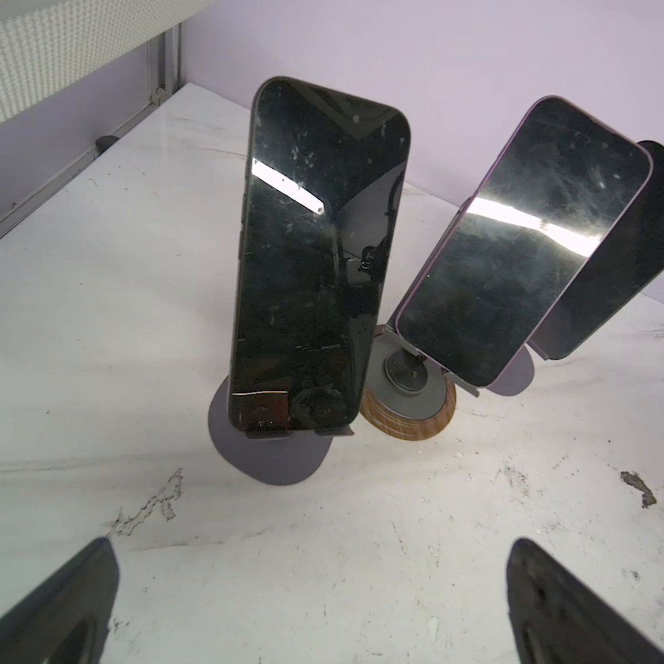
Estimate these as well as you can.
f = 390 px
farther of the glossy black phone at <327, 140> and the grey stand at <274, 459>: the grey stand
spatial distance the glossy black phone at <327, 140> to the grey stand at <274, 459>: 17.3 centimetres
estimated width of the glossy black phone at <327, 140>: 6.9 centimetres
